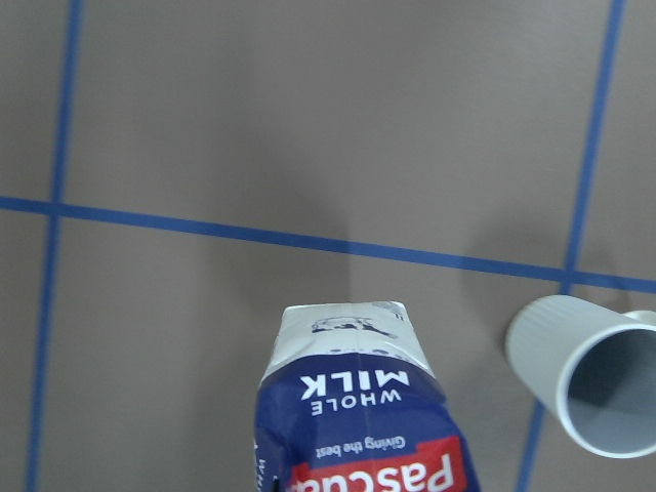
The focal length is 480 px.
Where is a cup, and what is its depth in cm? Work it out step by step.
Position in the image: (605, 369)
Edges: (580, 299), (580, 445)
Apparent span = 445 - 299 = 146 px
Actual span ≈ 10.1 cm
Distance = focal length × actual span / apparent span = 480 × 10.1 / 146 = 33.2 cm
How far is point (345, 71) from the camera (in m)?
0.353
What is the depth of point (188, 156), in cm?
36.1
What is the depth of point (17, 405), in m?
0.383
